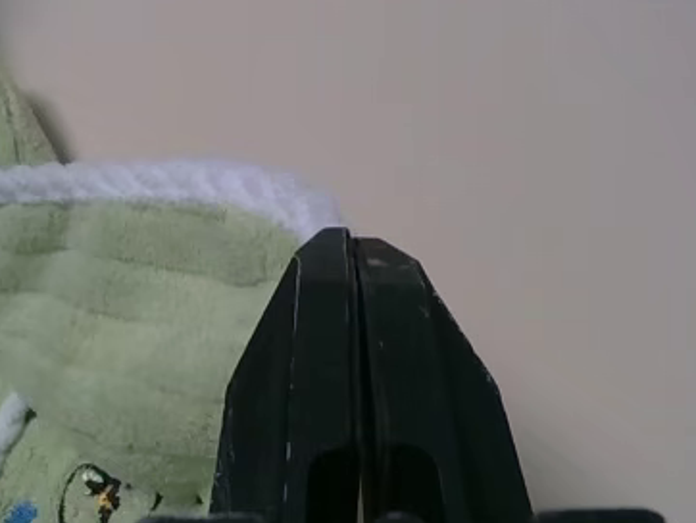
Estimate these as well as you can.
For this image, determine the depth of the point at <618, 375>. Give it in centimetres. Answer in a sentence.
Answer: The point at <618, 375> appears at a camera distance of 22.3 centimeters.
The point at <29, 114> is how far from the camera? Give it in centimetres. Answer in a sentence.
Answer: Seen from the camera, the point at <29, 114> lies at a depth of 24.9 centimeters.
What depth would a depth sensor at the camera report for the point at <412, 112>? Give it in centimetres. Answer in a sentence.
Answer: Measured from the camera, the point at <412, 112> is 27.8 centimeters away.
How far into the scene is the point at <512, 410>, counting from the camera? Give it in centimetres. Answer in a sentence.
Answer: Relative to the camera, the point at <512, 410> sits at a depth of 21.8 centimeters.
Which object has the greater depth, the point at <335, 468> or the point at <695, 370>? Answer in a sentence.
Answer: Between the point at <335, 468> and the point at <695, 370>, the object deeper in the scene is the point at <695, 370>.
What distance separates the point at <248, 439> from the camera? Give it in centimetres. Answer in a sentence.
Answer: Looking through the camera, the point at <248, 439> is about 8.3 centimeters away.
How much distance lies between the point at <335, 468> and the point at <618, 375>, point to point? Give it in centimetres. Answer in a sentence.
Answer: Measured point to point, the point at <335, 468> and the point at <618, 375> are 16.3 centimeters apart.
